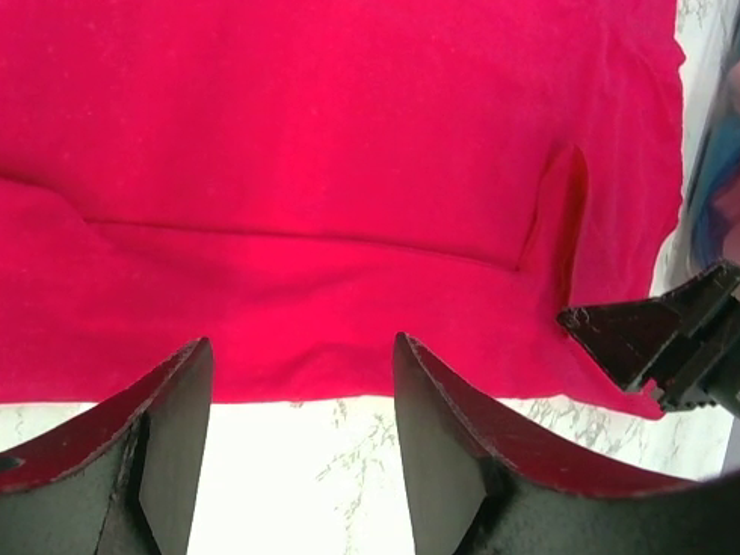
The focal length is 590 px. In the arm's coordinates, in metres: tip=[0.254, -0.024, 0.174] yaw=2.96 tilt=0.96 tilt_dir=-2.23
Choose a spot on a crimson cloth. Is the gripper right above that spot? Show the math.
Crimson cloth: at (295, 139)
Spot straight below the gripper: (114, 295)
Offset right in the image ≈ 0.104 m
Offset up in the image ≈ 0.083 m
Image right, in the arm's axes = (cos(yaw), sin(yaw)) = (cos(2.96), sin(2.96)) = (-0.984, 0.181)
Image up, in the arm's axes = (-sin(yaw), cos(yaw)) = (-0.181, -0.984)
Move = offset right × image right + offset up × image up = 0.104 × (-0.984, 0.181) + 0.083 × (-0.181, -0.984) = (-0.117, -0.063) m
Goal = tip + move = (0.254, -0.024) + (-0.117, -0.063) = (0.137, -0.087) m
Distance to move = √((-0.117)² + (-0.063)²) = 0.133 m
Lined up (within 0.02 m)? 0.133 ≥ 0.02, so no
